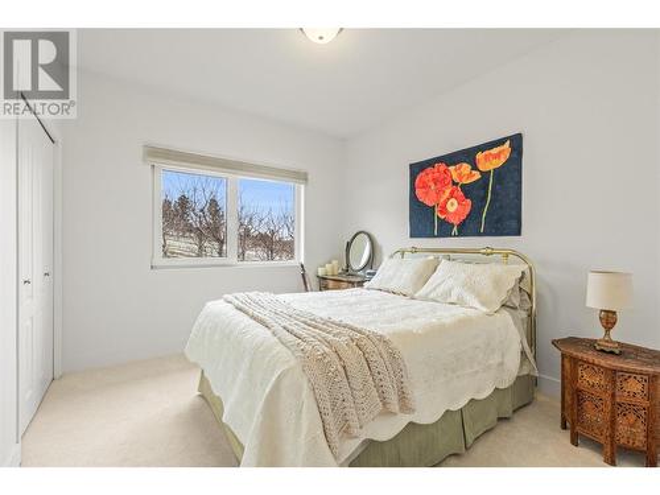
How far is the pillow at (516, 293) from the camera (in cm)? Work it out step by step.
Edge pixels: (527, 269), (508, 307)
Physical size ≈ 32.0 cm
Apparent size = √((527 − 508)² + (307 − 269)²) = 42 px
Focal length ≈ 310 px
Distance from the camera = focal length × physical size / apparent size = 310 × 32.0 / 42 = 236.2 cm
